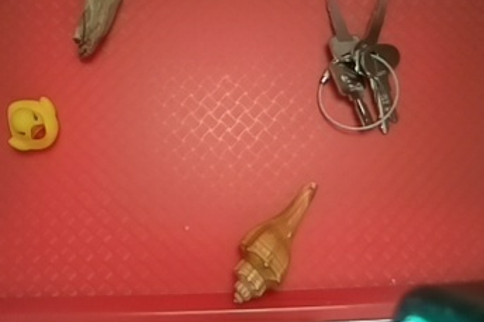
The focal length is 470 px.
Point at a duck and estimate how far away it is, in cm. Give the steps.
Location: (33, 123)
Edge pixels: (31, 101), (34, 151)
Size in the image = √((34 − 31)² + (151 − 101)²) = 50 px
Actual size ≈ 3.1 cm
Depth = focal length × actual size / size in the image = 470 × 3.1 / 50 = 29.1 cm
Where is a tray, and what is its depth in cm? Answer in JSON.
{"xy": [193, 142], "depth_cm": 29.7}
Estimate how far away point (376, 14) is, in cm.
30.4
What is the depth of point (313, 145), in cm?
29.8
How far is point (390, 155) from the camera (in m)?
0.298
